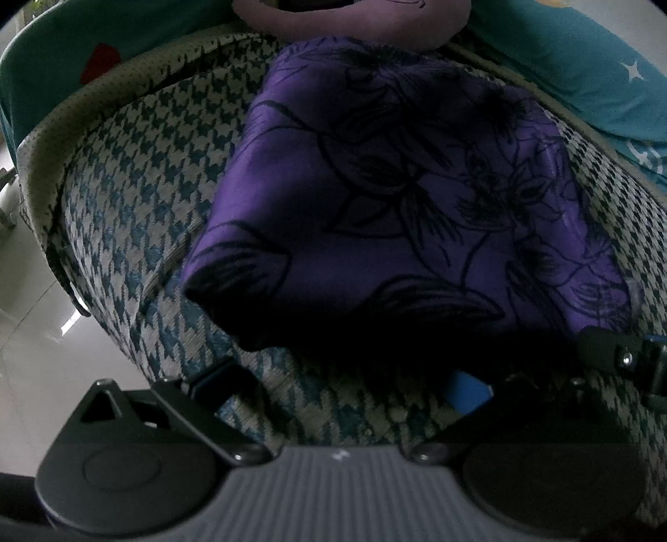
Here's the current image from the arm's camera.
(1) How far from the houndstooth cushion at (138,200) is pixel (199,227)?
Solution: 62 millimeters
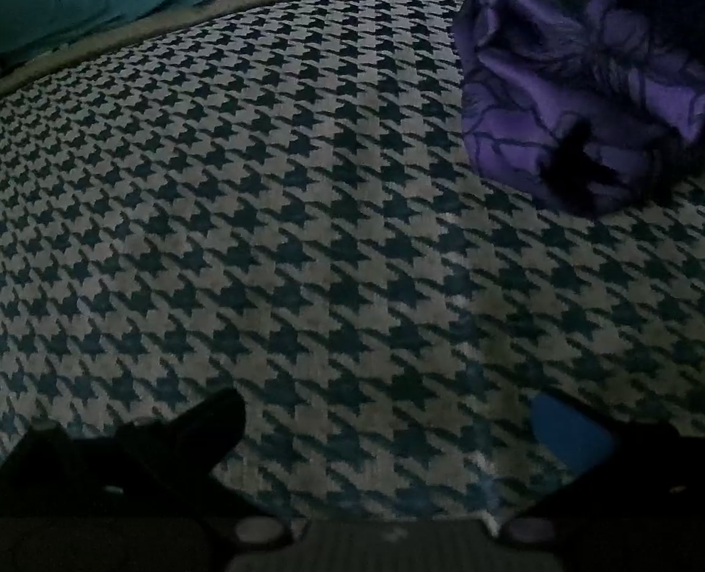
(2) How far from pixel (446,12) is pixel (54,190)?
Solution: 297 millimeters
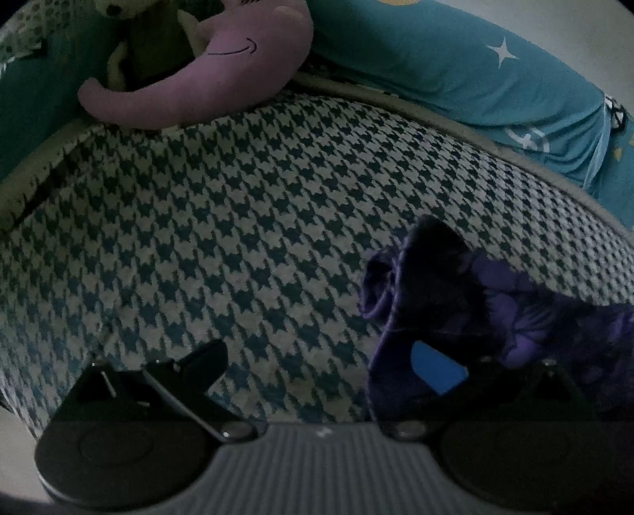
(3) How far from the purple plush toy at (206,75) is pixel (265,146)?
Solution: 103 millimeters
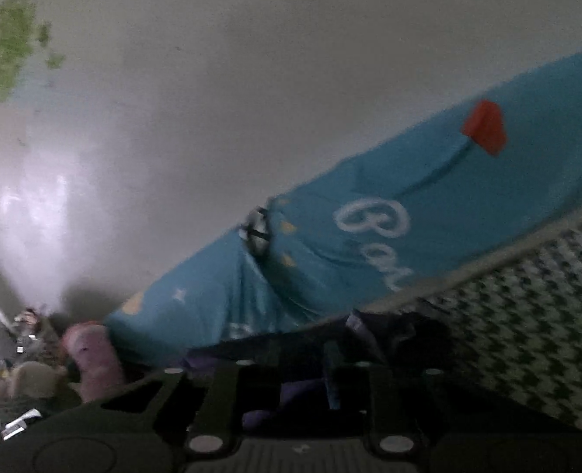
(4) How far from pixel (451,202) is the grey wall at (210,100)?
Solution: 371 millimeters
